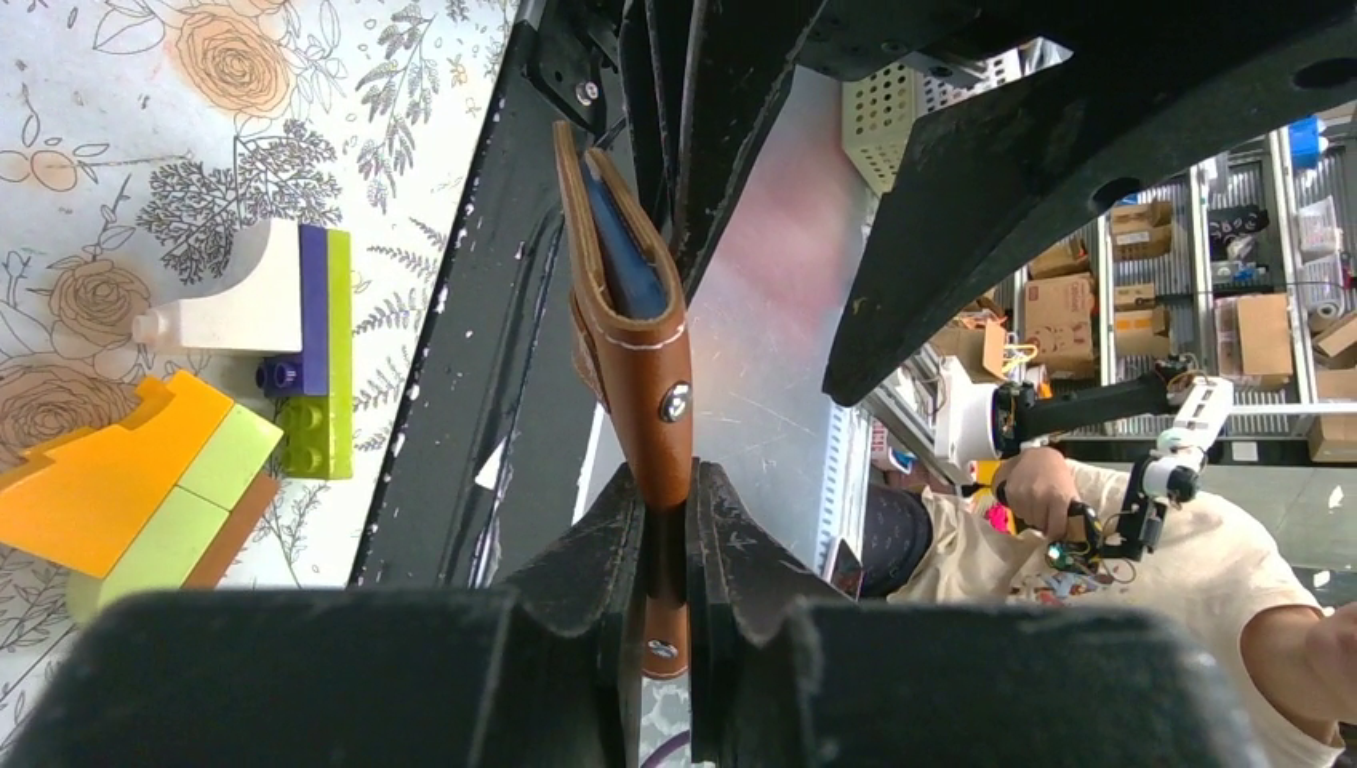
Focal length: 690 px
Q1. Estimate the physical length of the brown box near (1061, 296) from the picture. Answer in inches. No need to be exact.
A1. Looks like 22 inches.

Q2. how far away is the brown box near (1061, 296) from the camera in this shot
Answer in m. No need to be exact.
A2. Depth: 3.72 meters.

